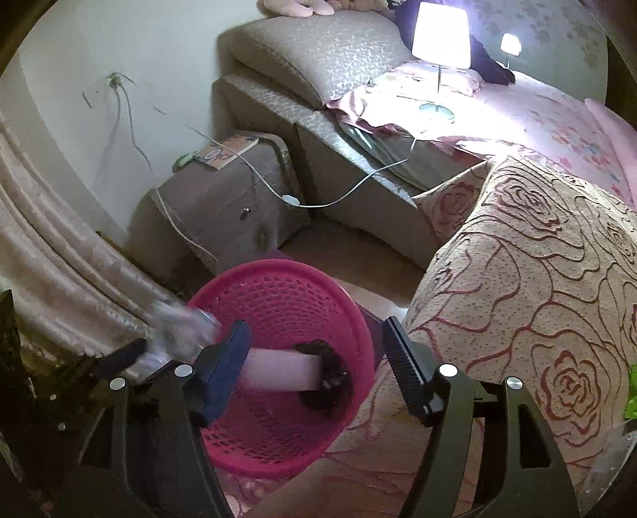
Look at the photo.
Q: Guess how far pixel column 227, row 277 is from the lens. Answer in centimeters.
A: 25.2 centimeters
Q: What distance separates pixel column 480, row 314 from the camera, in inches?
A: 4.4 inches
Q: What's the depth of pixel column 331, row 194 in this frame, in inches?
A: 33.1 inches
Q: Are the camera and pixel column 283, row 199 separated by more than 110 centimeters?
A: no
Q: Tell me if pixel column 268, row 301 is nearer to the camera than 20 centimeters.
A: no
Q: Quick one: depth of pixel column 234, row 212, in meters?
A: 0.750 meters
